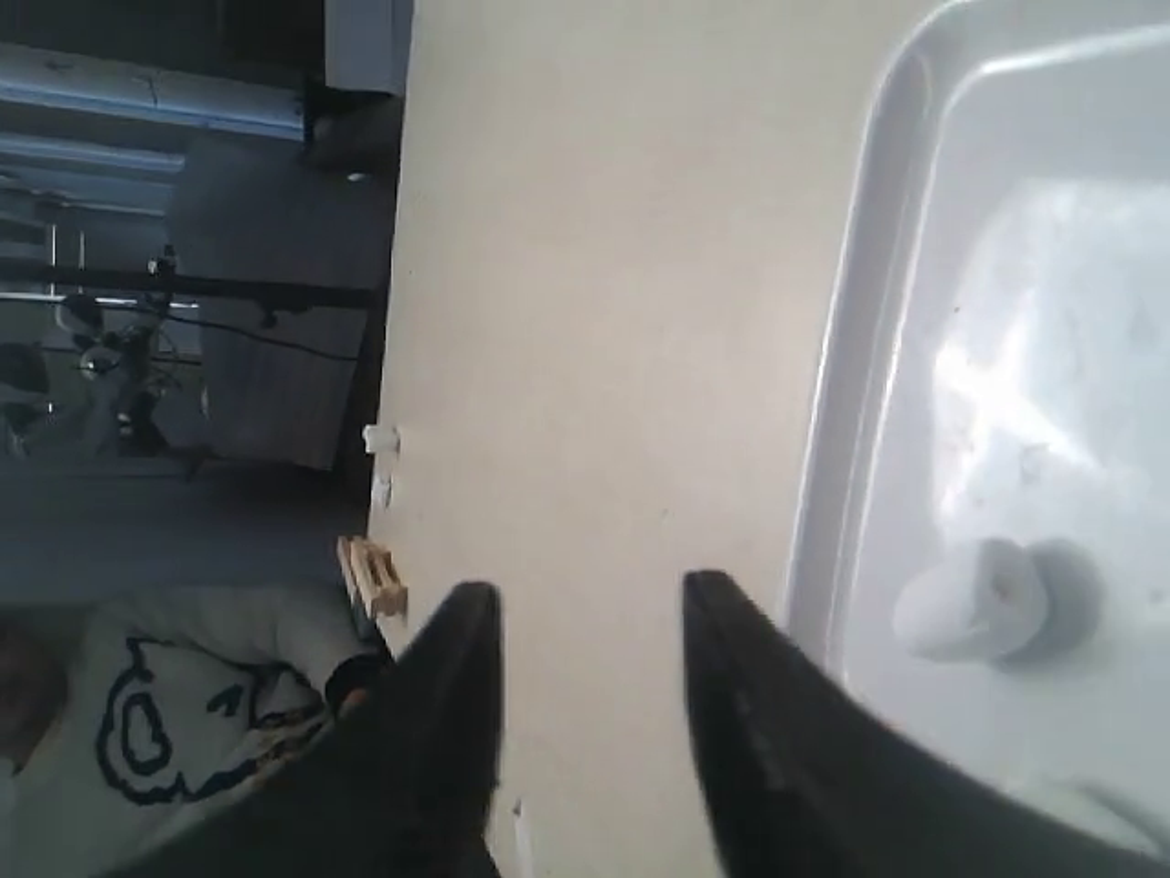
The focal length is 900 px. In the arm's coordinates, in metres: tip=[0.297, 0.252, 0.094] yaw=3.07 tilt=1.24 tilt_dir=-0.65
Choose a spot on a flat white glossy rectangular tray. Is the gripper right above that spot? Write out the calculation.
Flat white glossy rectangular tray: at (878, 366)
Where the gripper would land: (1159, 642)
Error right in the image ≈ -0.066 m
Error up in the image ≈ 0.063 m
Image right, in the arm's axes = (cos(yaw), sin(yaw)) = (cos(3.07), sin(3.07)) = (-0.997, 0.072)
Image up, in the arm's axes = (-sin(yaw), cos(yaw)) = (-0.072, -0.997)
Move = error right * image right + error up * image up = -0.066 * (-0.997, 0.072) + 0.063 * (-0.072, -0.997) = (0.061, -0.068) m
New position = tip + move = (0.297, 0.252) + (0.061, -0.068) = (0.358, 0.184) m
Length of the move = sqrt(0.061^2 + (-0.068)^2) = 0.091 m
Lined up (within 0.02 m)? 0.091 >= 0.02, so no
